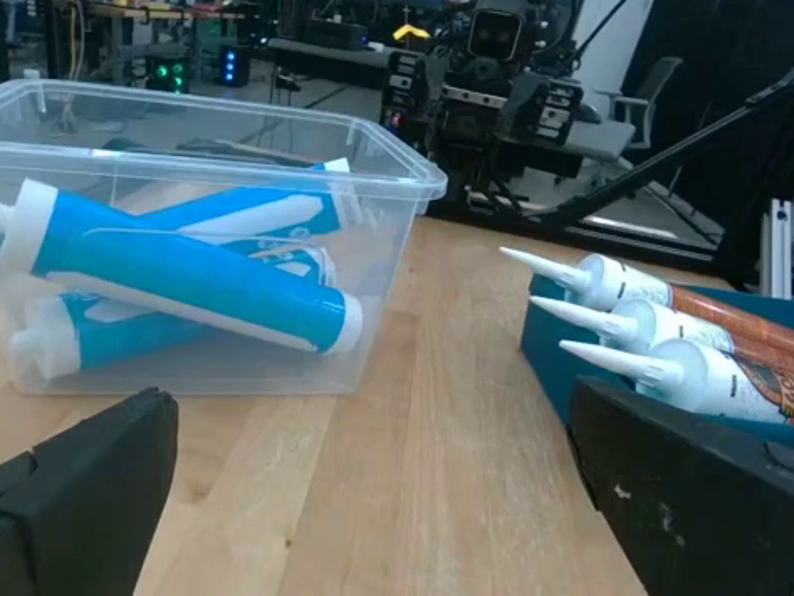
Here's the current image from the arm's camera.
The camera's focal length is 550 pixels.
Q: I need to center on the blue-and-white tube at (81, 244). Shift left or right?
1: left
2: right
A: 1
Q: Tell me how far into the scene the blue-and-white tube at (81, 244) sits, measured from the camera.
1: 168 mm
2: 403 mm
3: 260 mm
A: 3
